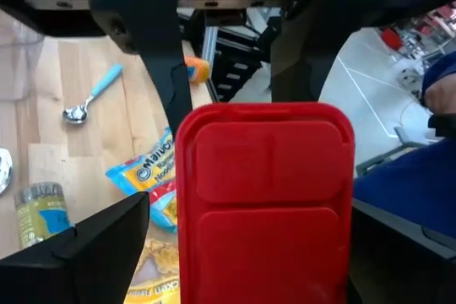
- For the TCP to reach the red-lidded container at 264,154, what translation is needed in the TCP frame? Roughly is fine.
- 0 centimeters right, 3 centimeters up, 3 centimeters back
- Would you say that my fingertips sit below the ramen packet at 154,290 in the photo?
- nope
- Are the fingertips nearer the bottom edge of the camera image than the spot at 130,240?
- nope
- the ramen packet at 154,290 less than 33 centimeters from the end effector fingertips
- yep
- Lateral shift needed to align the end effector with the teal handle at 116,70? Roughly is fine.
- 18 centimeters left
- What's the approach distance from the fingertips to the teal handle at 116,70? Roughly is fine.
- 38 centimeters
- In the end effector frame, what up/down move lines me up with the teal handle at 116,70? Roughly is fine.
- 3 centimeters up
